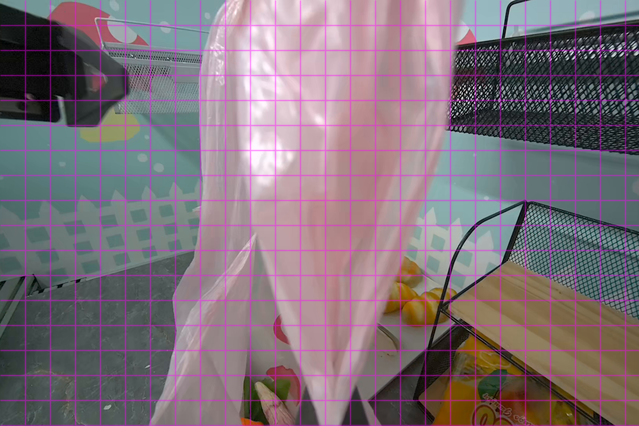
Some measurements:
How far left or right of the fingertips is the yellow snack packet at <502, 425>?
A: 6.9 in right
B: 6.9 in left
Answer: A
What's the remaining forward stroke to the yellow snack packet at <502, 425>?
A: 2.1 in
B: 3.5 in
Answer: B
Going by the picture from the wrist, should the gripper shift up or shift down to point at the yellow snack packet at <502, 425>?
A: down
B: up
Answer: A
